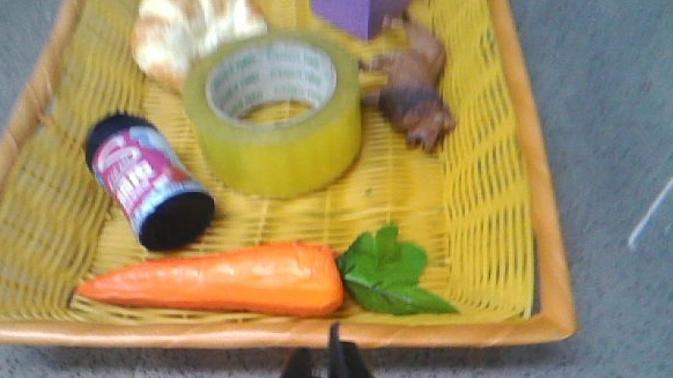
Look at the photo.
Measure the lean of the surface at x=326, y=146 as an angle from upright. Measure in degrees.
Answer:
4
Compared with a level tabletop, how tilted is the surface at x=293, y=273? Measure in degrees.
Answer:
22
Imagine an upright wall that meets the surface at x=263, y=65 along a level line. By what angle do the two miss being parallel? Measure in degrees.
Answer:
7
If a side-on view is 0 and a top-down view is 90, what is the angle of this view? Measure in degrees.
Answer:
50
